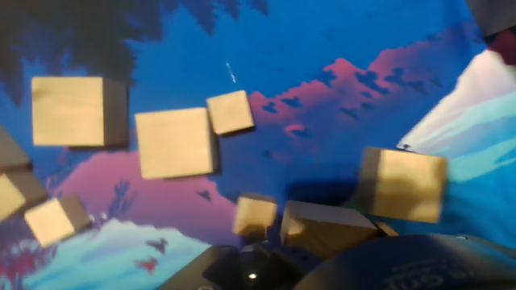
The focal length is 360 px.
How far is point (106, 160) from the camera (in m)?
0.311
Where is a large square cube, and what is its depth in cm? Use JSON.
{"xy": [176, 138], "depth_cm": 26.4}
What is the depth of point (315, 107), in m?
0.311
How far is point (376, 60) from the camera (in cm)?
30.9
